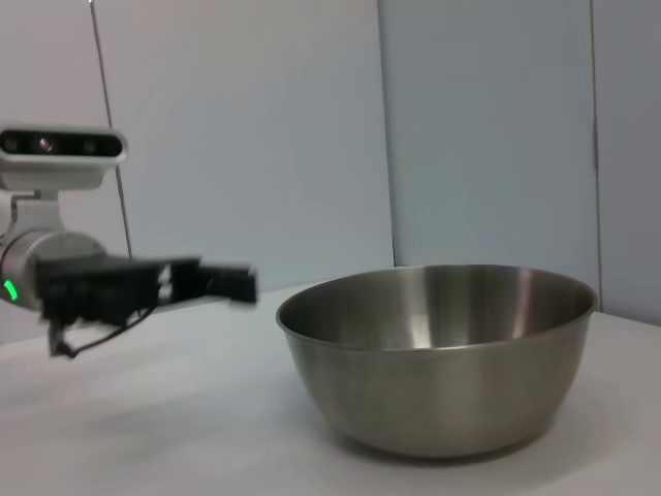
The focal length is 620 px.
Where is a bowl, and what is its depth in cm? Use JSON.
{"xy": [439, 361], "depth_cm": 34.7}
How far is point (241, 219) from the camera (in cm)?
92.0
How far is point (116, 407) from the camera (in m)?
0.546
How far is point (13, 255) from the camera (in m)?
0.436
